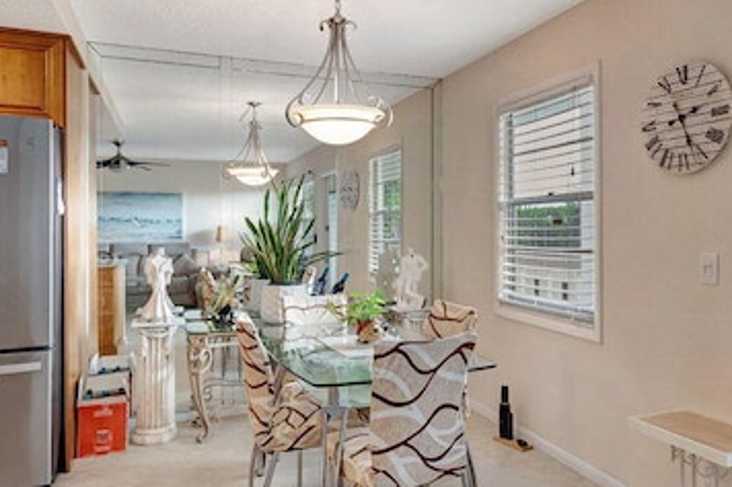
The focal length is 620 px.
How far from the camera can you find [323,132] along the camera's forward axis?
285 centimetres

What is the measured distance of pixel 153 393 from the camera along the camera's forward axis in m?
3.95

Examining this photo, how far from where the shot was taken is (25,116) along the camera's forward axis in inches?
135

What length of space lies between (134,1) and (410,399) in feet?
8.41

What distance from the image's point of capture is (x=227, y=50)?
13.7 feet

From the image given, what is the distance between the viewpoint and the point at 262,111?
179 inches

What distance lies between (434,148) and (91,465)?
3116mm

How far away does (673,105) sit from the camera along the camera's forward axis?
8.50ft

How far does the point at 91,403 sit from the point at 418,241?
2.46 metres

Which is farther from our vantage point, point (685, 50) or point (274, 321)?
point (274, 321)

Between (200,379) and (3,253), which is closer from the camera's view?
(3,253)

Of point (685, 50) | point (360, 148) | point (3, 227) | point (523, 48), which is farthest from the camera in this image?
point (360, 148)

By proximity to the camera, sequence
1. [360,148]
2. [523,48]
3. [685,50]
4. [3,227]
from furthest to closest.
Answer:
1. [360,148]
2. [523,48]
3. [3,227]
4. [685,50]

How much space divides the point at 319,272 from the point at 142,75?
74.0 inches

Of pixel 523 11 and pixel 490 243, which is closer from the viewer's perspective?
pixel 523 11

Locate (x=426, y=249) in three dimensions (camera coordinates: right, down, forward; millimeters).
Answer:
(494, 45, 4832)

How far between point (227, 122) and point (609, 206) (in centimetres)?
278

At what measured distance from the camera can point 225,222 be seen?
433 cm

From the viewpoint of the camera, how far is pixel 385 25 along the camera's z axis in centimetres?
364

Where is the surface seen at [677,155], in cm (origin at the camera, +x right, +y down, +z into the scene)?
(136, -39, 257)

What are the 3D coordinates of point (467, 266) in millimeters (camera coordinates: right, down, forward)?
(757, 162, 4451)

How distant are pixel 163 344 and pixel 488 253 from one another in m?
2.19

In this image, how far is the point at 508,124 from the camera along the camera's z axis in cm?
399
